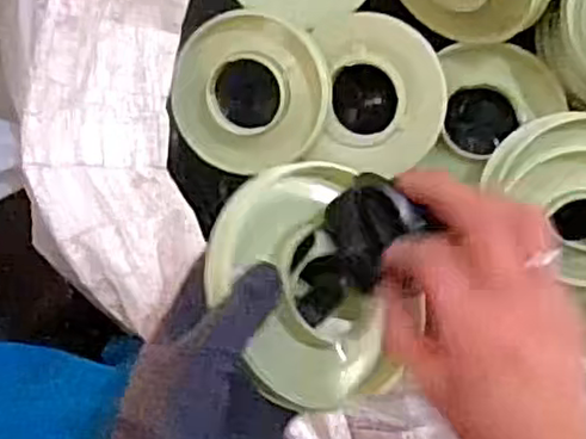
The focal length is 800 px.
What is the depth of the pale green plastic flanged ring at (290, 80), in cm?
65.6
